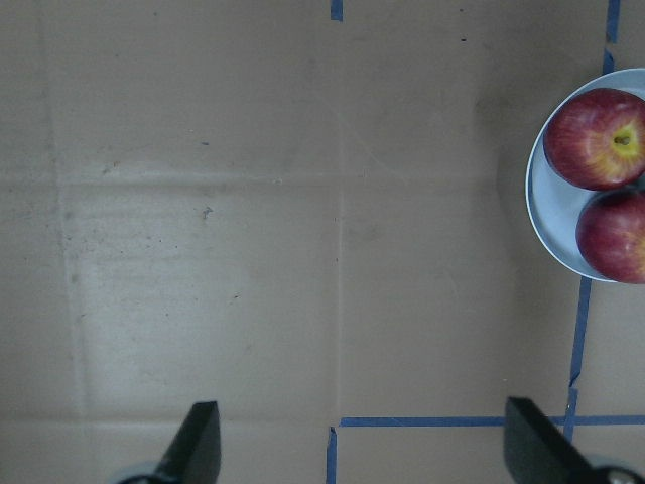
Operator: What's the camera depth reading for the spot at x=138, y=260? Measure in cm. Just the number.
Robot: 42.6
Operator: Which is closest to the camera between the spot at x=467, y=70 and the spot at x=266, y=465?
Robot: spot at x=467, y=70
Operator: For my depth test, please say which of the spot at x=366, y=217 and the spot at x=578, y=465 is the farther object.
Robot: spot at x=366, y=217
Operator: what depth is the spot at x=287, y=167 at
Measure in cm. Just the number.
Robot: 41.2
